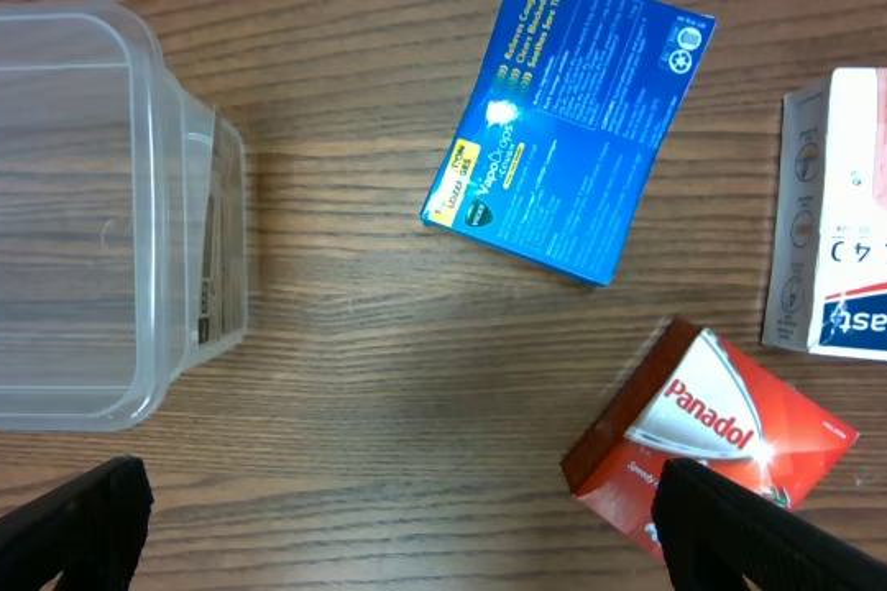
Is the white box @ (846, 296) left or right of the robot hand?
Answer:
Right.
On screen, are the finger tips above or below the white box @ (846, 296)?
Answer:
Below.
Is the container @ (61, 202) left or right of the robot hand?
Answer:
Left.
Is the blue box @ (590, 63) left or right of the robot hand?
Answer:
Right.
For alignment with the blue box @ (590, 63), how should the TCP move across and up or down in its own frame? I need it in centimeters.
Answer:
7.6 cm right, 6.7 cm up.
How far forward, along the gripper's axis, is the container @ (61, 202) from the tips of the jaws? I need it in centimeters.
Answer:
Approximately 19.3 cm.
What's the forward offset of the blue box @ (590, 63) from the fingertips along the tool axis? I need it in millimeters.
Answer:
Approximately 157 mm.
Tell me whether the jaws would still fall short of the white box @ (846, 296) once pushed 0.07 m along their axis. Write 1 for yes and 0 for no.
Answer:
1
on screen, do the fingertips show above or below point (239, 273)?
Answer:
Below.
